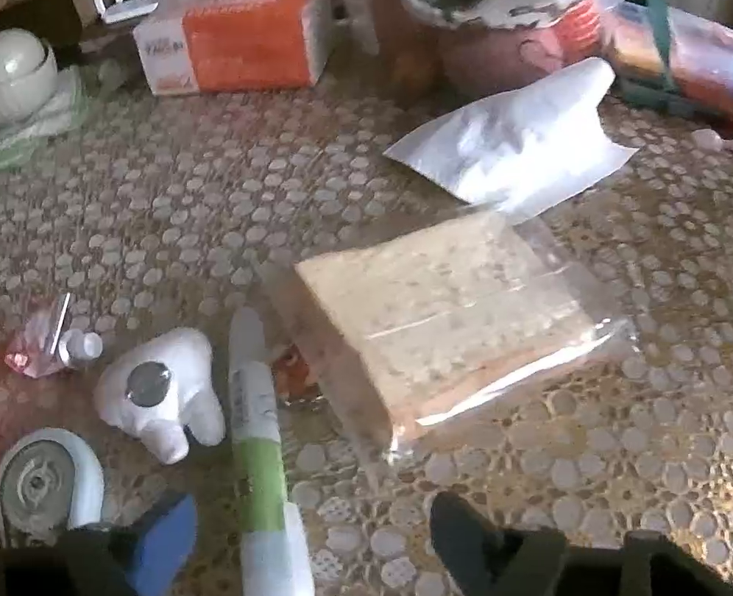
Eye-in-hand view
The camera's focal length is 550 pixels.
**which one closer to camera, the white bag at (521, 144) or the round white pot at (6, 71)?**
The white bag

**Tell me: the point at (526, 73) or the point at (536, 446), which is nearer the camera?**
The point at (536, 446)

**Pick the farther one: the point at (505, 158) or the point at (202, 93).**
The point at (202, 93)

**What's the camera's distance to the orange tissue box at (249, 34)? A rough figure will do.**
343 millimeters

